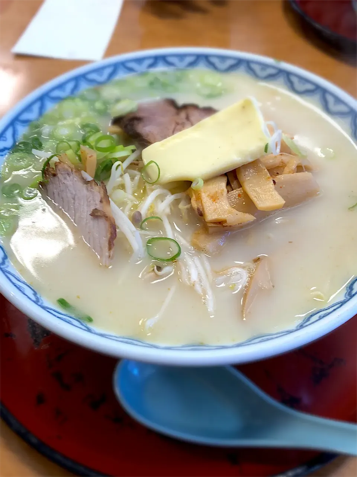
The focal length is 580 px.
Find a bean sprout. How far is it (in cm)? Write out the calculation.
Location: (127, 229)
Edge pixels: (109, 198), (143, 255)
Size in pixels = √((143 - 109)² + (255 - 198)²) = 66 px
Physical size ≈ 3.6 cm
Distance from the camera = focal length × physical size / size in pixels = 580 × 3.6 / 66 = 31.6 cm
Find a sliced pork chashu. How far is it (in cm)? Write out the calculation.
Location: (83, 206)
Edge pixels: (55, 163), (112, 256)
Size in pixels = √((112 - 55)² + (256 - 163)²) = 109 px
Physical size ≈ 5.9 cm
Distance from the camera = focal length × physical size / size in pixels = 580 × 5.9 / 109 = 31.4 cm
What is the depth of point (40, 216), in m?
0.324
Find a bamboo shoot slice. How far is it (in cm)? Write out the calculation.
Location: (259, 186)
Edge pixels: (244, 164), (276, 209)
Size in pixels = √((276 - 244)² + (209 - 164)²) = 55 px
Physical size ≈ 3.0 cm
Distance from the camera = focal length × physical size / size in pixels = 580 × 3.0 / 55 = 31.6 cm
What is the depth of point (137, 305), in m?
0.288
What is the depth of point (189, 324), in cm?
28.2
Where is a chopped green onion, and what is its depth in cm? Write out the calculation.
Location: (73, 310)
Edge pixels: (57, 300), (91, 321)
Size in pixels = √((91 - 57)² + (321 - 300)²) = 40 px
Physical size ≈ 2.0 cm
Distance from the camera = focal length × physical size / size in pixels = 580 × 2.0 / 40 = 29.0 cm
